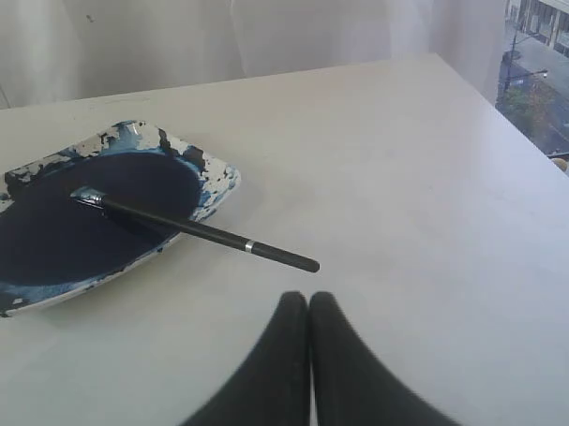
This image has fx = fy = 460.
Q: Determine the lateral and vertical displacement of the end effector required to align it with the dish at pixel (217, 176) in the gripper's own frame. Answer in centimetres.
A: 7.9 to the left, then 5.9 down
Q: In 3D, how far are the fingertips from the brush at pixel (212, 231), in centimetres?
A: 24.7
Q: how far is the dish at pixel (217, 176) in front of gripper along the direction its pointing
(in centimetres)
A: 33.6
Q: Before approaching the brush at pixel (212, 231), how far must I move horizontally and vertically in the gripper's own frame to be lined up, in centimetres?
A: 6.7 to the left, then 7.0 down
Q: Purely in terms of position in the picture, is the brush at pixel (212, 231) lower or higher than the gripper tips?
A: higher
